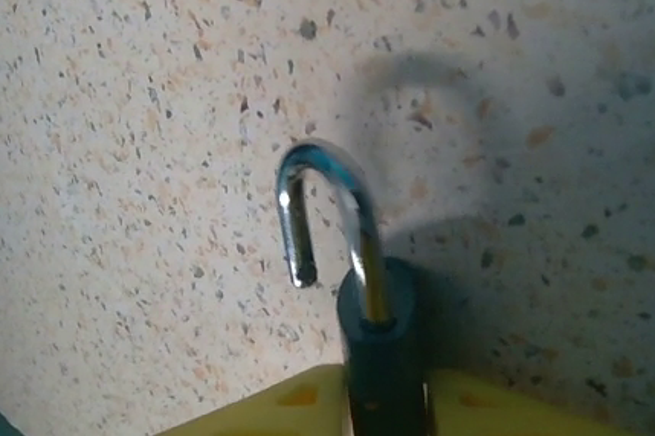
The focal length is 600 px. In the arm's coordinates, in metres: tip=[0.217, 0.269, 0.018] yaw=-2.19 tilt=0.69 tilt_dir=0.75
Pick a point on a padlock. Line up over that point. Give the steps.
Padlock: pixel (382, 377)
Where the gripper would land: (389, 398)
Offset right in the picture ≈ 0.004 m
Offset up in the picture ≈ 0.010 m
Picture right, in the arm's axes = (cos(yaw), sin(yaw)) = (cos(-2.19), sin(-2.19)) = (-0.580, -0.814)
Picture up, in the arm's axes = (-sin(yaw), cos(yaw)) = (0.814, -0.580)
Move = offset right * picture right + offset up * picture up = 0.004 * (-0.580, -0.814) + 0.010 * (0.814, -0.580) = (0.006, -0.009) m
Target = tip + move = (0.217, 0.269) + (0.006, -0.009) = (0.223, 0.260) m
Distance to move = sqrt(0.006^2 + (-0.009)^2) = 0.011 m
Lined up before the move (within 0.02 m)? 0.011 < 0.02, so yes
